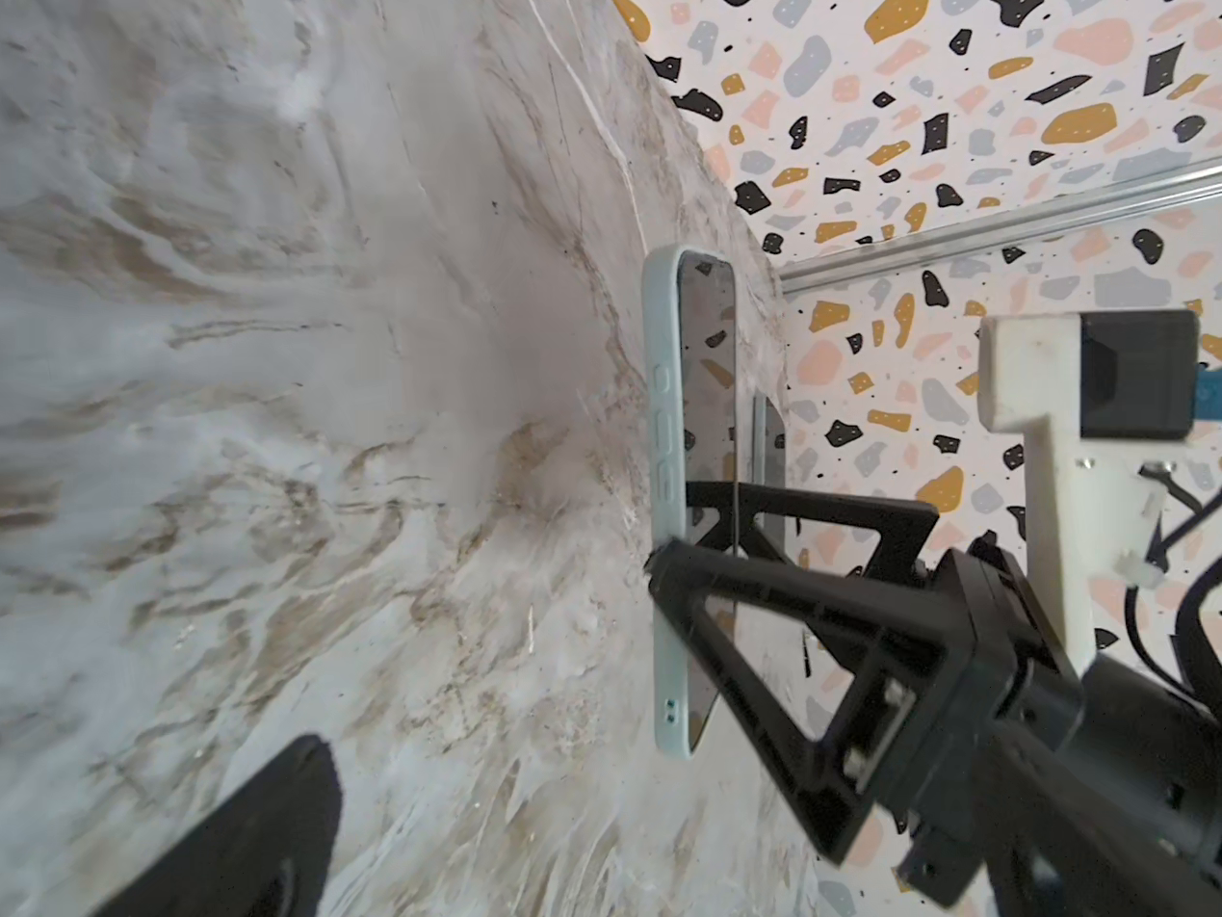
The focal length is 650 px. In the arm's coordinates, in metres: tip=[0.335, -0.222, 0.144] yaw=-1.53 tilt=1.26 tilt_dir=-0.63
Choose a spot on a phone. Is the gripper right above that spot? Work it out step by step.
Phone: pixel (692, 350)
Spot straight below the gripper: (129, 747)
Offset right in the image: about 0.090 m
Offset up in the image: about 0.109 m
Image right, in the arm's axes = (cos(yaw), sin(yaw)) = (cos(-1.53), sin(-1.53)) = (0.041, -0.999)
Image up, in the arm's axes = (-sin(yaw), cos(yaw)) = (0.999, 0.041)
Move = offset right * image right + offset up * image up = 0.090 * (0.041, -0.999) + 0.109 * (0.999, 0.041) = (0.113, -0.085) m
New position = tip + move = (0.335, -0.222) + (0.113, -0.085) = (0.448, -0.307) m
Length of the move = sqrt(0.113^2 + (-0.085)^2) = 0.141 m
Lined up (within 0.02 m)? 0.141 >= 0.02, so no
